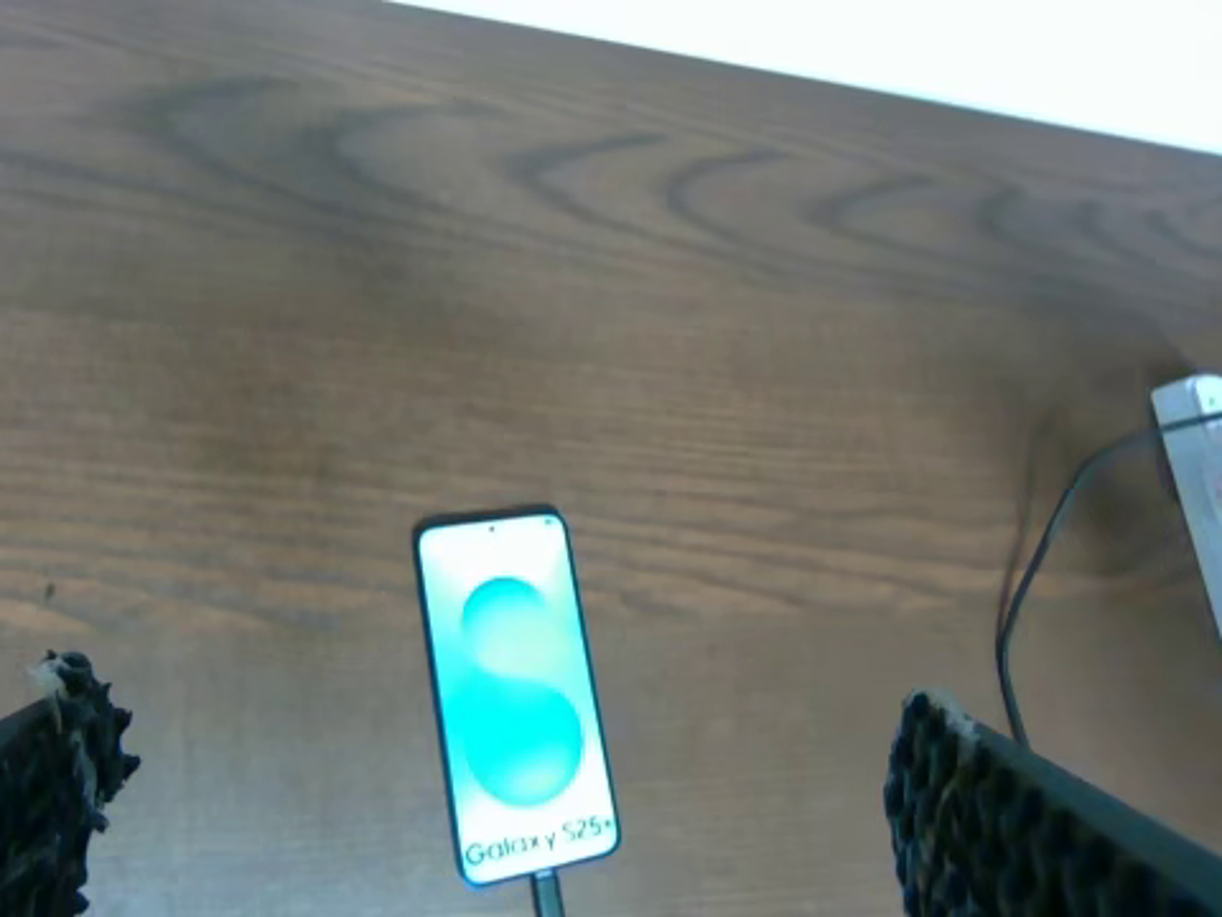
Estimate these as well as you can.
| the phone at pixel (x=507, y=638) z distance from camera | 0.38 metres |
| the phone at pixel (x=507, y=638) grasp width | 0.07 metres |
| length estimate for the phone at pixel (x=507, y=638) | 0.16 metres |
